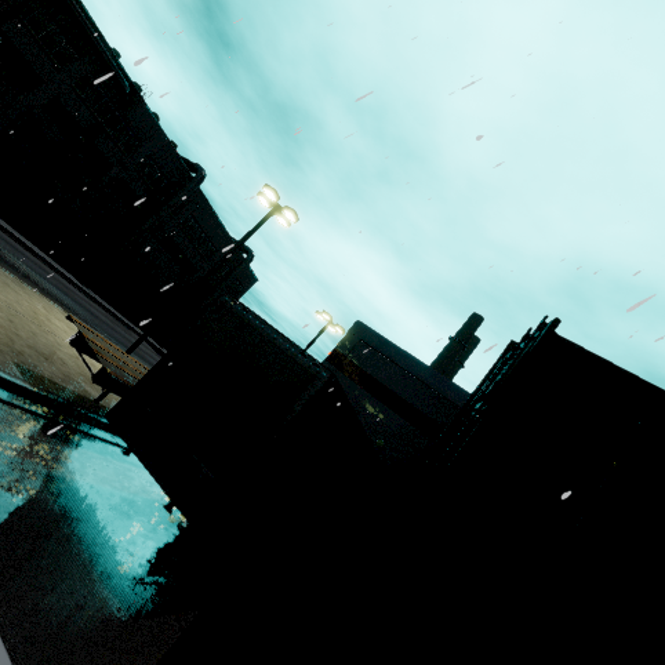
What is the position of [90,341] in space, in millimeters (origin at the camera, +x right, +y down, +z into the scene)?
(-5193, 161, 9326)

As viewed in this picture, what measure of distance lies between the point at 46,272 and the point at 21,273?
30.3 ft

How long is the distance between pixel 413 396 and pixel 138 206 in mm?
31972

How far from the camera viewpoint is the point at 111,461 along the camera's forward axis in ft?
32.0

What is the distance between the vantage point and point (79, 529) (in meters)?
6.54

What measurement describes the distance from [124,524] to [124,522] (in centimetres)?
9

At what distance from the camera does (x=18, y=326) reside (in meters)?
11.9

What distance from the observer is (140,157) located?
1525 inches

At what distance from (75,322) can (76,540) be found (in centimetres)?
495

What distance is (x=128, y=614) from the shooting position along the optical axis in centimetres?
581

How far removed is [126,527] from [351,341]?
70.4 ft

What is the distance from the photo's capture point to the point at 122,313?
46.7m

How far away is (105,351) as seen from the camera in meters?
9.78

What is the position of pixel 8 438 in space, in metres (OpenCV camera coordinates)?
(-5.24, 1.68, 7.11)

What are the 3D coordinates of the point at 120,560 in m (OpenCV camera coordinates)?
(-3.18, 3.38, 6.72)

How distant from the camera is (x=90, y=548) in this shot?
6.35 meters

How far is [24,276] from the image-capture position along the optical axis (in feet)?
69.0
